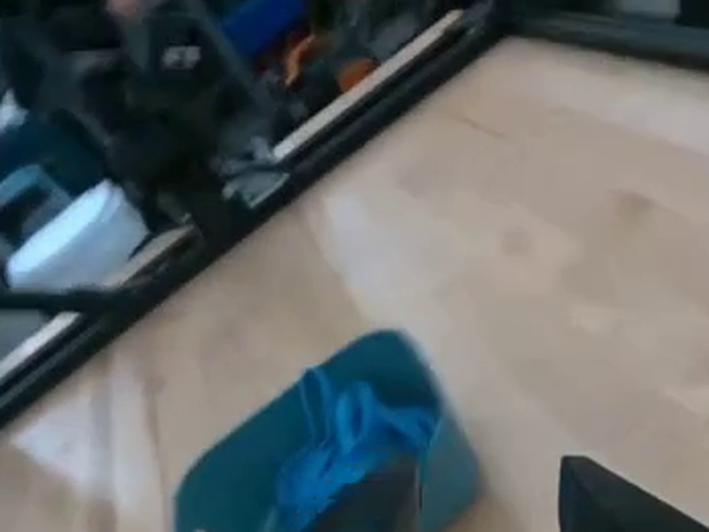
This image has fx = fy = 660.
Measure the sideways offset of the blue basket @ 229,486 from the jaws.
left: 12.6 centimetres
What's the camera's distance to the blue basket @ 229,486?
37.2 centimetres
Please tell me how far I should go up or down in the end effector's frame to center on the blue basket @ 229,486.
down: 13.9 centimetres
